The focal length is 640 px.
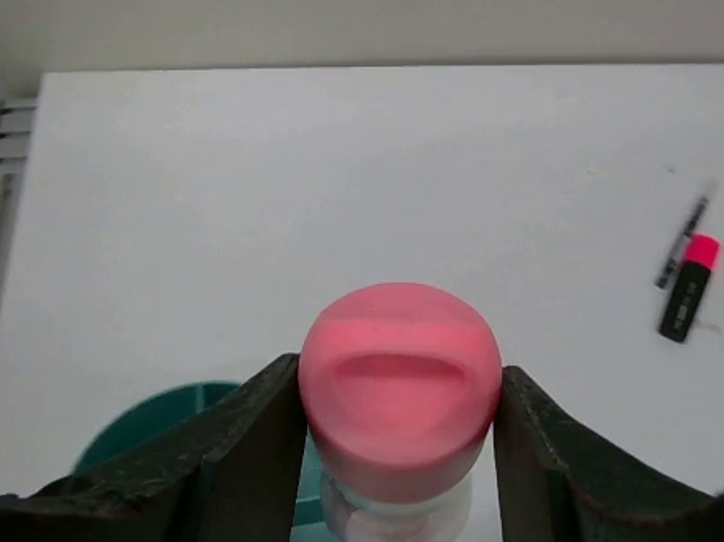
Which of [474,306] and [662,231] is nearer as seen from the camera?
[474,306]

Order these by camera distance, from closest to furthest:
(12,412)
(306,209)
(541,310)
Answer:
(12,412)
(541,310)
(306,209)

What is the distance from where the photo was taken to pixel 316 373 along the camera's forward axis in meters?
0.132

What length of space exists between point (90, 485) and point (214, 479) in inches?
0.58

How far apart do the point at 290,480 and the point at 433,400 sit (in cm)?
3.3

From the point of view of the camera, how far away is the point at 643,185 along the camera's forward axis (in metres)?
0.579

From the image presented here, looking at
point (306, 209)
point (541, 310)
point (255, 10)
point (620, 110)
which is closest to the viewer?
point (541, 310)

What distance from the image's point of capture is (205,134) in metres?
0.590

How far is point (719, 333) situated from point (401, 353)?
468 mm

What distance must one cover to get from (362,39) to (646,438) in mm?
438

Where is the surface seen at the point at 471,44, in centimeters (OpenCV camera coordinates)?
(10.9, -22.3, 63.6)

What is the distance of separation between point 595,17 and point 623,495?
0.644 meters

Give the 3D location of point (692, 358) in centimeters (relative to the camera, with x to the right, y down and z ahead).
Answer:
(26.4, 6.9, 48.5)

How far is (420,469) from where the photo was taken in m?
0.126

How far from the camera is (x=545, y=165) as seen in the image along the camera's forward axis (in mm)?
586

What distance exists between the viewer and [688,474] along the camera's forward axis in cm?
43.6

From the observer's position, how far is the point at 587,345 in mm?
489

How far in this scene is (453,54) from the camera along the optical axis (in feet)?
2.123

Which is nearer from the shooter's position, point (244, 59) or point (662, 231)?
point (662, 231)

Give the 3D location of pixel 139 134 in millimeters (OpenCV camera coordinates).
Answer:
(-192, -118, 587)

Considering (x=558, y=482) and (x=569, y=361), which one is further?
(x=569, y=361)

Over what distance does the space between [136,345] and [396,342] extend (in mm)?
391

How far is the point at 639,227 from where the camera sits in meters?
0.552
